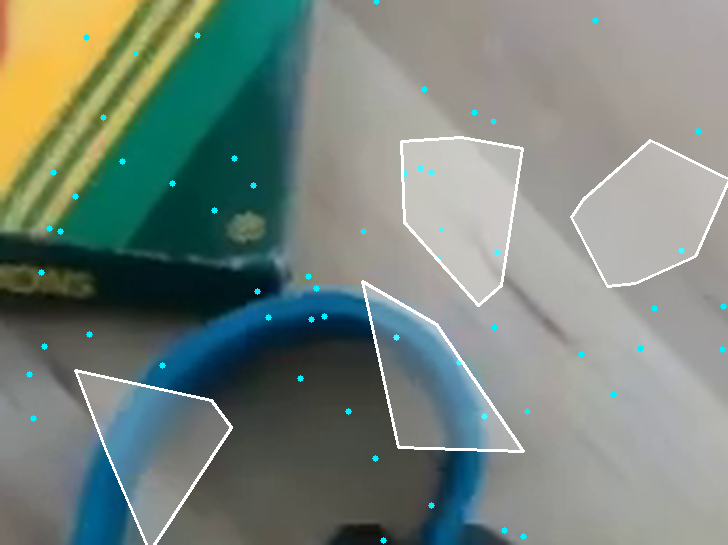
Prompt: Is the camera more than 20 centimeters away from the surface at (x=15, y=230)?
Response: no

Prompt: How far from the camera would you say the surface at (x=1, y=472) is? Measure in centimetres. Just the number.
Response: 9.9

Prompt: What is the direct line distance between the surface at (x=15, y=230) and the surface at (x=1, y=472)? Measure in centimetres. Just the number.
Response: 2.3

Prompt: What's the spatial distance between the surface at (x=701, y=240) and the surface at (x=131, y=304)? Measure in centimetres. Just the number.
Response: 5.2

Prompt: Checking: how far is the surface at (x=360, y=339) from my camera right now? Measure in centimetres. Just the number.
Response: 10.0

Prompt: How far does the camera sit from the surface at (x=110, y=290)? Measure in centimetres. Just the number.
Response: 9.3

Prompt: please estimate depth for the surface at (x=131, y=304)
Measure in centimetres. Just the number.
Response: 9.5

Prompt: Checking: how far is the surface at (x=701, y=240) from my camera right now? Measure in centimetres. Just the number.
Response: 10.7

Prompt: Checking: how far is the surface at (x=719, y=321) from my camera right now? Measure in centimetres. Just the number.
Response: 10.6

